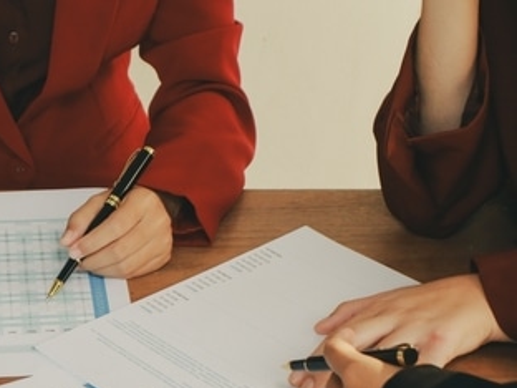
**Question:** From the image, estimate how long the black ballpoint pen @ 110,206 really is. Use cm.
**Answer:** 14.8

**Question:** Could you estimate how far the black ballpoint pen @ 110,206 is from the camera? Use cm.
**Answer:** 133.3

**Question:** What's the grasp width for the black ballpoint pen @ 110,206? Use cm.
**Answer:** 1.0

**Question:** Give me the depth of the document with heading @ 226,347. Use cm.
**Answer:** 121.4

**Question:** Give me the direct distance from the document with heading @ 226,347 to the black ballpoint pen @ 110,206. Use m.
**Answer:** 0.181

